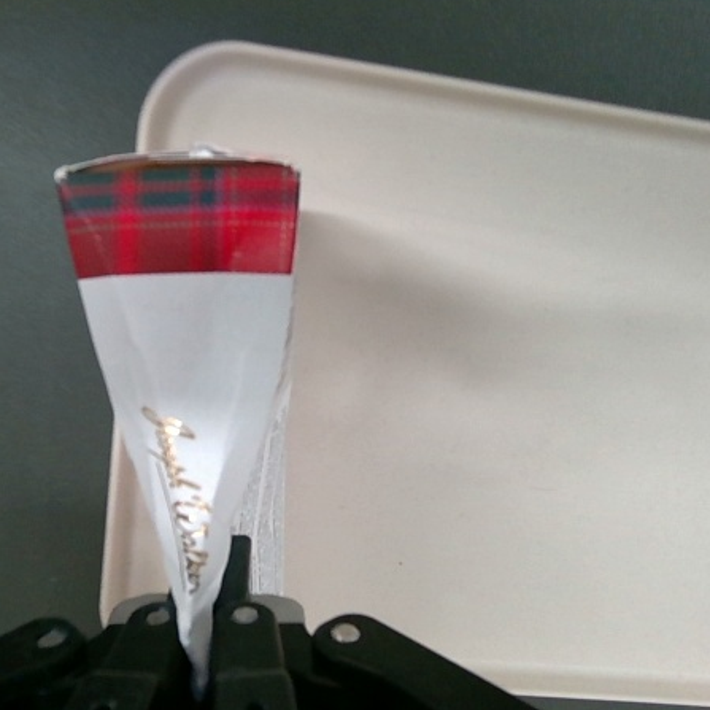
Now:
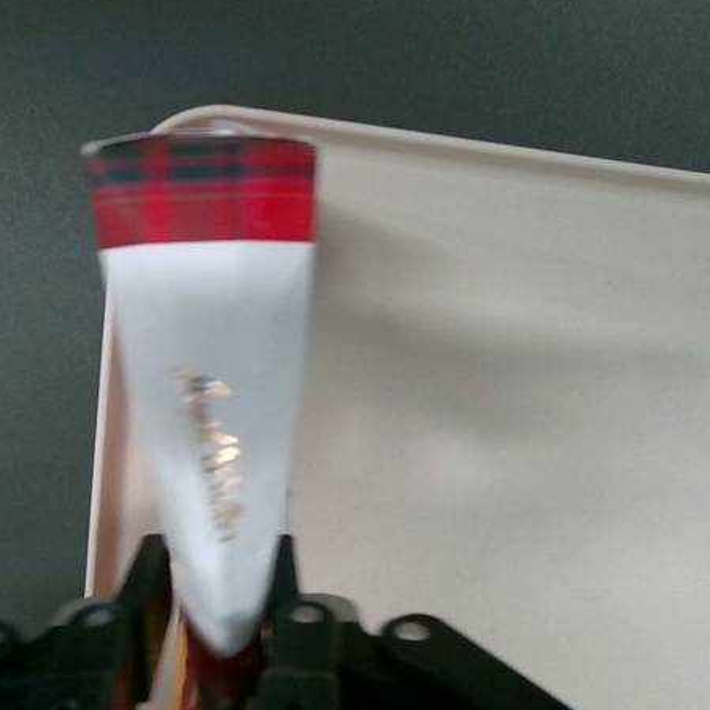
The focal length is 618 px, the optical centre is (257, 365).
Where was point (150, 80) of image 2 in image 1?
[169, 16]
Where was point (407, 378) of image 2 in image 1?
[393, 294]
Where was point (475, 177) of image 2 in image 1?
[459, 113]
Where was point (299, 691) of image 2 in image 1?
on the gripper
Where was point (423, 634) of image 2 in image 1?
on the gripper
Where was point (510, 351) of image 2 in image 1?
[484, 272]
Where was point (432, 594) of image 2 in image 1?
[409, 486]
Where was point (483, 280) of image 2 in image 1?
[463, 207]
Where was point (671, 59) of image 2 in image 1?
[638, 7]
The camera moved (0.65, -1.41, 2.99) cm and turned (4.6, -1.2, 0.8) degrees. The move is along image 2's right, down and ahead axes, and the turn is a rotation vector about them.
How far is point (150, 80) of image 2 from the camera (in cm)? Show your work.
Same point in image 1: (169, 16)
Lens distortion: small
With the camera's turn undone = (169, 16) rotated by (-4.6, 1.2, -0.8) degrees = (181, 81)
Disparity in x = 181 - 150 = 31 px
Pixels from centre = 181 - 257 = -76 px
Depth = (focal length · move right - pixels from centre · move ahead) / disparity = (618 · 0.65 - (-76) · 2.99) / 31 = (401.7 - (-227.24)) / 31 = 628.94 / 31 = 20.3 cm
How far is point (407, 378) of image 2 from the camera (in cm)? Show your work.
Same point in image 1: (393, 294)
Lens distortion: small
With the camera's turn undone = (393, 294) rotated by (-4.6, 1.2, -0.8) degrees = (405, 342)
Disparity in y = 342 - 378 = -36 px
Pixels from centre = 342 - 365 = -23 px
Depth = (focal length · move down - pixels from centre · move ahead) / disparity = (618 · (-1.41) - (-23) · 2.99) / (-36) = (-871.38 - (-68.77)) / (-36) = -802.61 / (-36) = 22.3 cm
